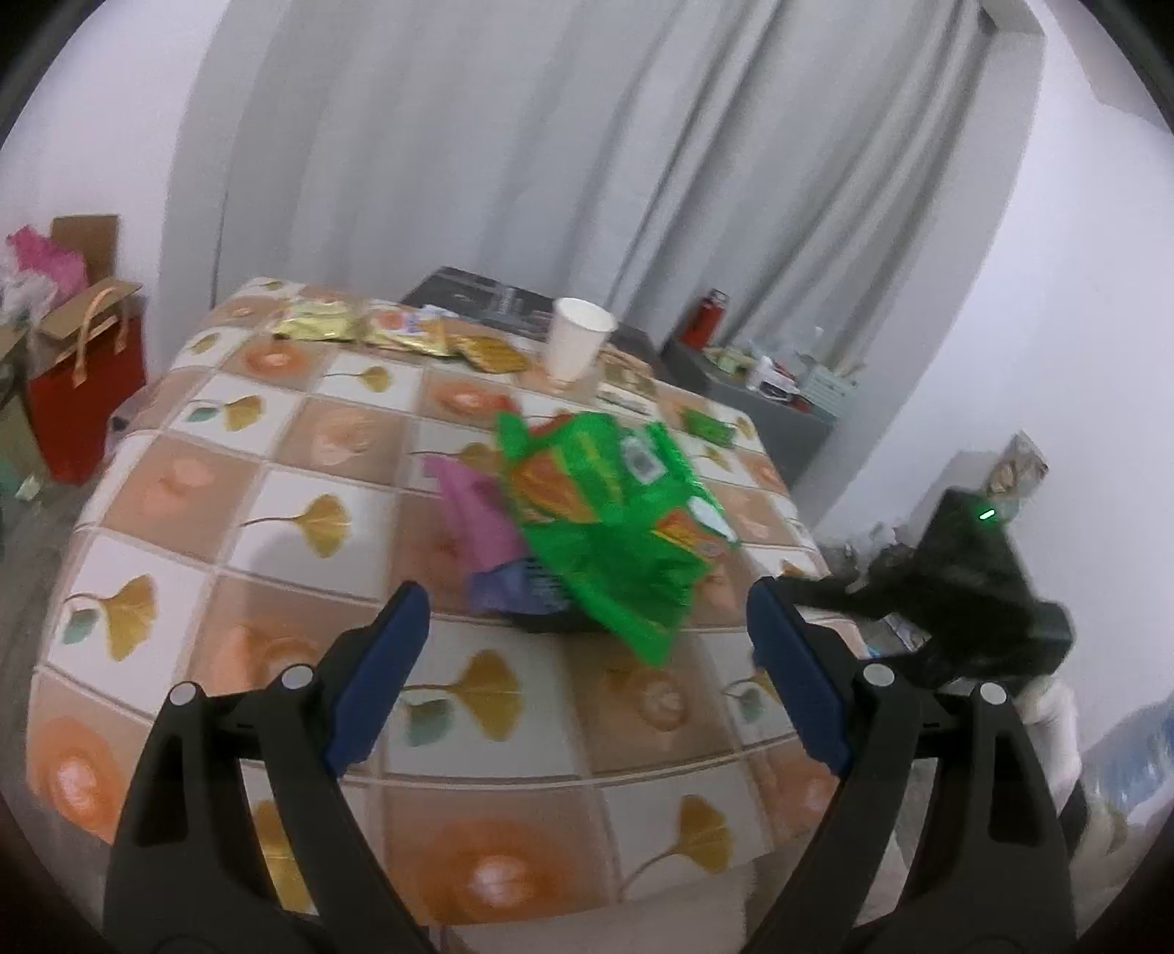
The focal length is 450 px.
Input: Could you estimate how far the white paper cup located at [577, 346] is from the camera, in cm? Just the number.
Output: 51.2
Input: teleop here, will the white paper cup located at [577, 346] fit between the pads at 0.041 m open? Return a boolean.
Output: false
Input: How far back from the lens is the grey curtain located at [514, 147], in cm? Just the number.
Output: 94.7
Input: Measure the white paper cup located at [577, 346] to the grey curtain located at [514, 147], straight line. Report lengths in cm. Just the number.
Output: 83.7
